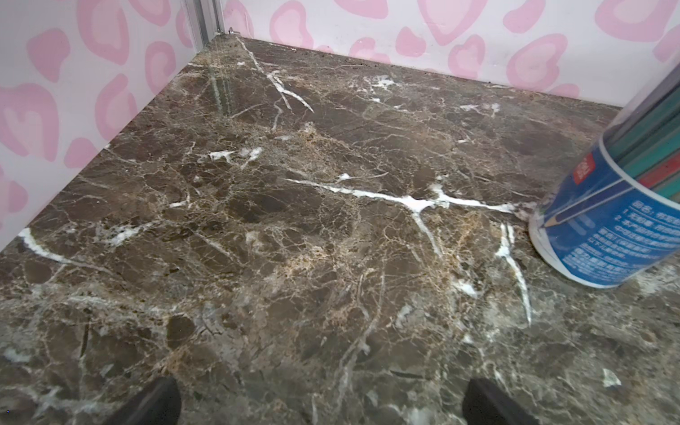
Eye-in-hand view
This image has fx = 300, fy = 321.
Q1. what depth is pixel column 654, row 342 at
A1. About 19.0 cm.

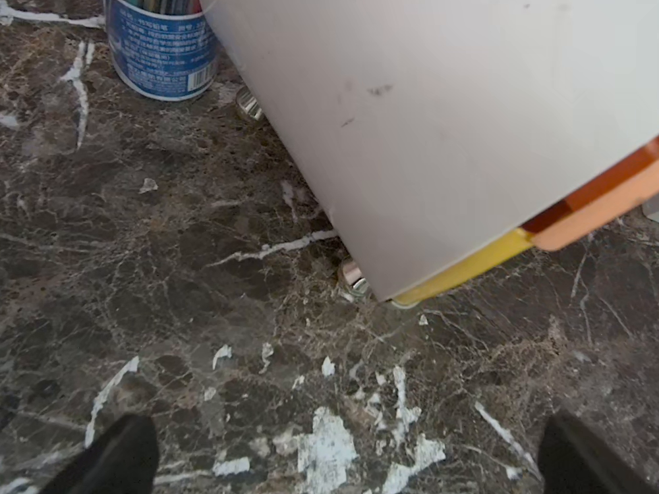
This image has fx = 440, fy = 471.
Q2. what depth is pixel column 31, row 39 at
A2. About 26.7 cm.

